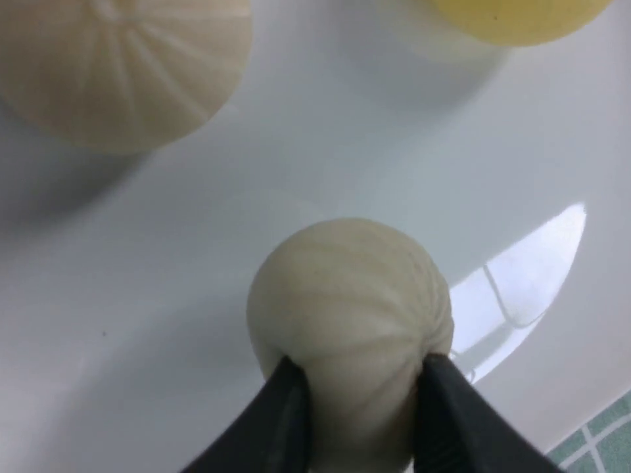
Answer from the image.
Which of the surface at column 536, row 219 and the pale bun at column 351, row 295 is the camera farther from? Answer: The surface at column 536, row 219.
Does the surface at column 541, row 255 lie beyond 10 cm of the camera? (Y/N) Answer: Y.
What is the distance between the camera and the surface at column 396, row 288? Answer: About 10.9 cm.
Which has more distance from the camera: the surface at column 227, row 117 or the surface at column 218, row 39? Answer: The surface at column 227, row 117.
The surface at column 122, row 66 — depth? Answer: About 10.5 cm.
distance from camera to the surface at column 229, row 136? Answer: About 14.7 cm.
